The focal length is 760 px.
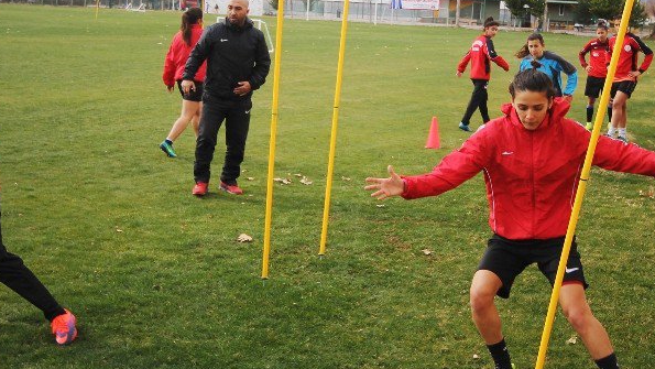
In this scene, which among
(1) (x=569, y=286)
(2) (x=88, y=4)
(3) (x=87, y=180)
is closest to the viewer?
(1) (x=569, y=286)

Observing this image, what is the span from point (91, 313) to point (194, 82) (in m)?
5.24

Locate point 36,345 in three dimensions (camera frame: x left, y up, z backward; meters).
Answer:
(2.08, -1.15, -5.43)

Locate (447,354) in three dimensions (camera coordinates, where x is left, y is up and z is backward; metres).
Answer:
(-0.88, -1.25, -5.62)

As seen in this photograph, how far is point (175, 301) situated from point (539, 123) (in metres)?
3.33

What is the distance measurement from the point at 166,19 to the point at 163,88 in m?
36.6

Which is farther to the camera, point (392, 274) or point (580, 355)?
point (392, 274)

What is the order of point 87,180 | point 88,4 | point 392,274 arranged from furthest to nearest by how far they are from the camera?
point 88,4
point 87,180
point 392,274

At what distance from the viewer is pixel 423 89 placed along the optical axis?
22640 mm

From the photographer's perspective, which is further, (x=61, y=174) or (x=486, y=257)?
(x=61, y=174)

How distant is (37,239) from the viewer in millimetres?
7648

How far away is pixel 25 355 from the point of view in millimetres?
5272

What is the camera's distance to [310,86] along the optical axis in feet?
70.6

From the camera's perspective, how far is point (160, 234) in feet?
26.4

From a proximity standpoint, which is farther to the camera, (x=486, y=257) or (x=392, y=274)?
(x=392, y=274)

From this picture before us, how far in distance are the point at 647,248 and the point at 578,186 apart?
14.2 ft

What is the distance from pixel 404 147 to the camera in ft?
44.9

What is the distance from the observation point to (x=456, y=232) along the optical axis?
8614 mm

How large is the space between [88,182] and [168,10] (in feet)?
240

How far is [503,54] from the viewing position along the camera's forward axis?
125 ft

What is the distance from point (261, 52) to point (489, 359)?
5457 mm

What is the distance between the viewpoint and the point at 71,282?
6.61 m

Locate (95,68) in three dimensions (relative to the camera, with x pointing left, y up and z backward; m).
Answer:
(6.72, 3.34, -22.07)
